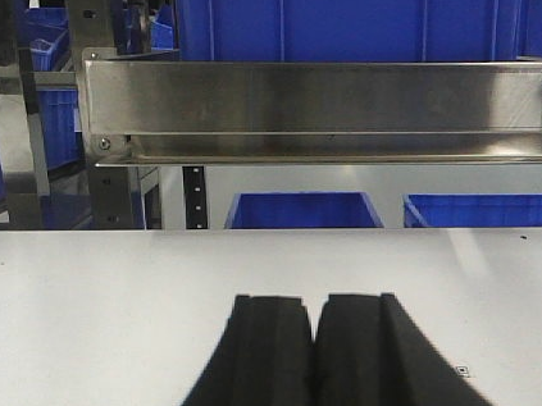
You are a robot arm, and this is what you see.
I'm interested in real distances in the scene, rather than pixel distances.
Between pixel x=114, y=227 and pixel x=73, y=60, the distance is 21.0 centimeters.
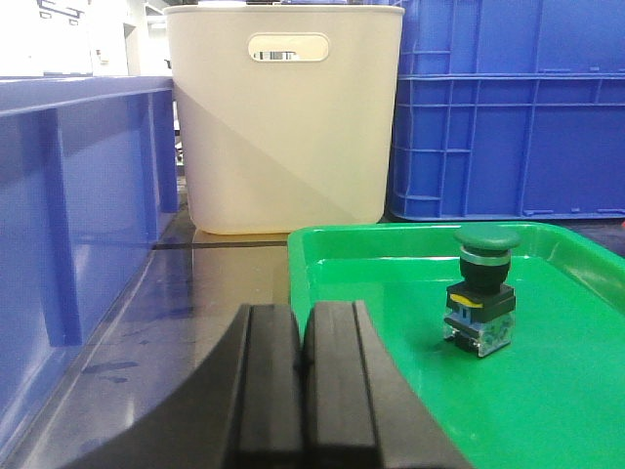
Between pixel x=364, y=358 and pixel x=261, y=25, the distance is 42.0 centimeters.
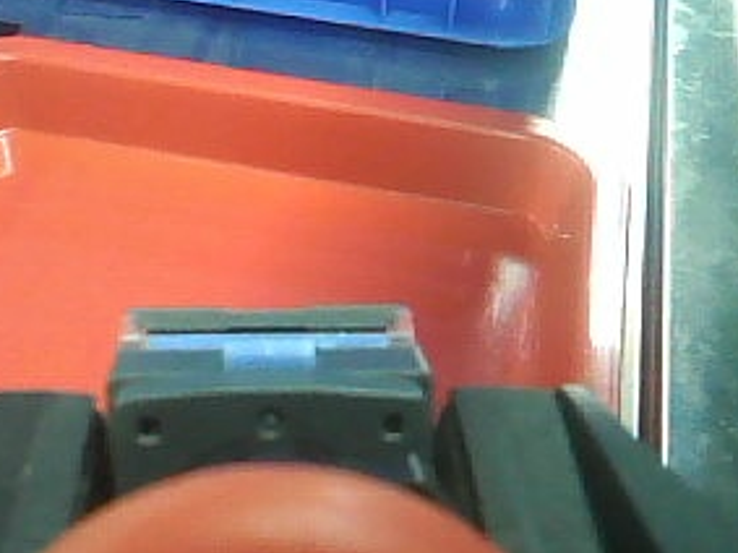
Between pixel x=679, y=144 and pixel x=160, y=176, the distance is 18.9 centimeters.
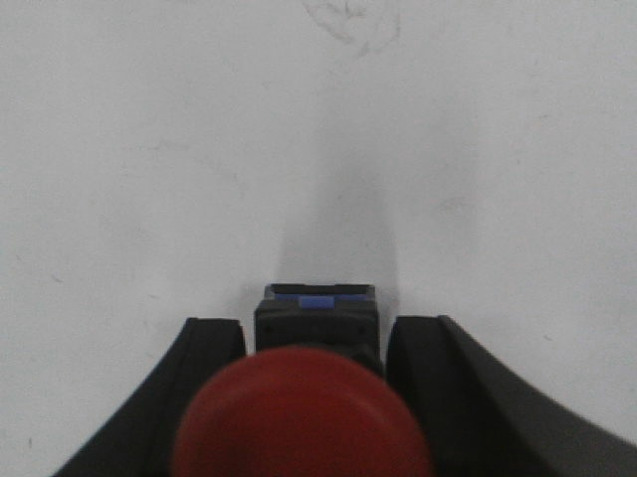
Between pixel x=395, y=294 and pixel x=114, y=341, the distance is 8.8 centimeters.
